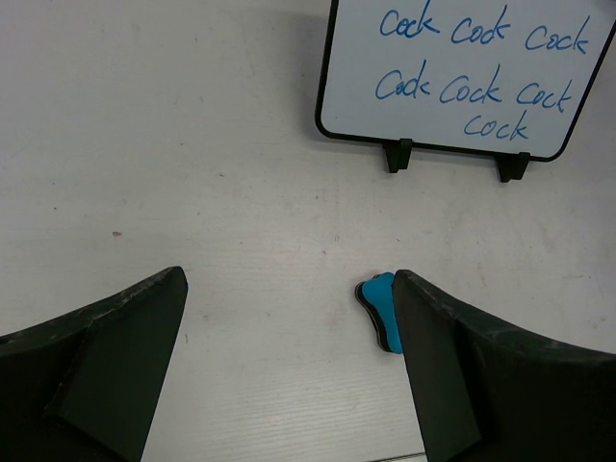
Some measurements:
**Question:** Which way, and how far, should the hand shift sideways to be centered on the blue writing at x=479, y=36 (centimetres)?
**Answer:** Best guess: 17.4 centimetres right.

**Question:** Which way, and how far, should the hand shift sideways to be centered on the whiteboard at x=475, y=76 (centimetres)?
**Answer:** Best guess: 17.8 centimetres right.

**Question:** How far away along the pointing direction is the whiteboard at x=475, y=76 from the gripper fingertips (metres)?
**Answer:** It's 0.278 metres.

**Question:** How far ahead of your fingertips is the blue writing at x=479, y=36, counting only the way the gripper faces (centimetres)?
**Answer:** I'd say 29.2 centimetres.

